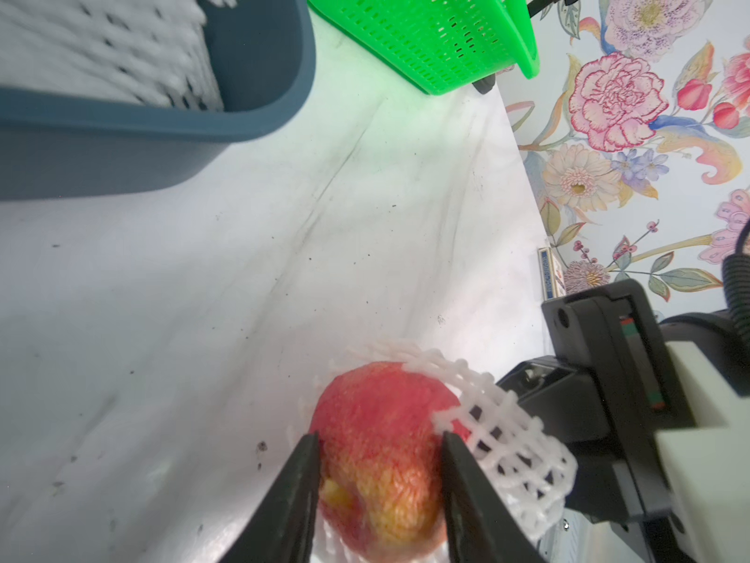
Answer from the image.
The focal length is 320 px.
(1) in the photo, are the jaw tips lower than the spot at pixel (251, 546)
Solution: no
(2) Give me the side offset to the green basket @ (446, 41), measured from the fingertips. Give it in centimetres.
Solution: 5.1 right
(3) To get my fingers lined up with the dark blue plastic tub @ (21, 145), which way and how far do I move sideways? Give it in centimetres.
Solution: 7.0 left
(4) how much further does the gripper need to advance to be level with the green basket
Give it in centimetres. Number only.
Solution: 23.0
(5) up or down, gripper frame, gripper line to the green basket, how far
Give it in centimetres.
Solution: 12.8 up
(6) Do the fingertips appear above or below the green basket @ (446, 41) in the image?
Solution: below
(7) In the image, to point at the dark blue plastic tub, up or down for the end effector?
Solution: up
